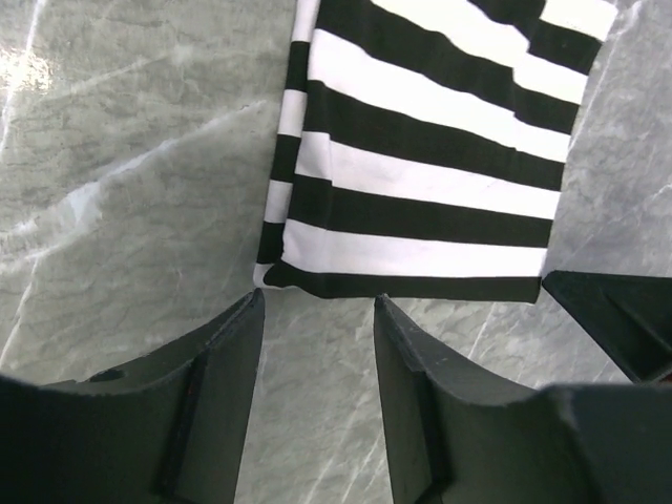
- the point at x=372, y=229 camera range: 19.9 cm
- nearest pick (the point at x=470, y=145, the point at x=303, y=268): the point at x=303, y=268
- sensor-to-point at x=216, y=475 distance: 9.3 cm
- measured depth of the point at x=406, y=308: 24.7 cm
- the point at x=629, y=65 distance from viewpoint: 31.2 cm
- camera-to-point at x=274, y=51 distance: 17.0 cm
